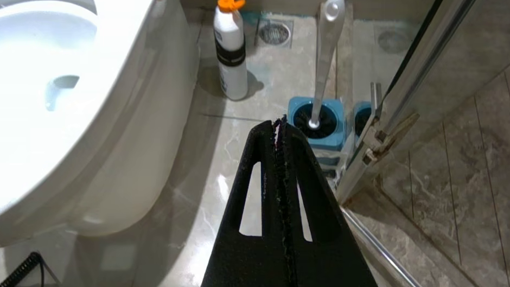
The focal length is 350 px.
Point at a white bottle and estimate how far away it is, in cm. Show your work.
Location: (230, 42)
Endpoints: (216, 48), (245, 47)
Size in pixels = sqrt((245 - 216)^2 + (48 - 47)^2) = 29 px
True size ≈ 6.0 cm
Depth = focal length * true size / size in pixels = 350 * 6.0 / 29 = 72.4 cm
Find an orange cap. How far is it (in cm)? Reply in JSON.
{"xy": [228, 5], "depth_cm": 65.0}
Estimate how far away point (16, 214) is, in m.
0.353
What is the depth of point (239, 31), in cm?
69.5
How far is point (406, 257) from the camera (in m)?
0.639
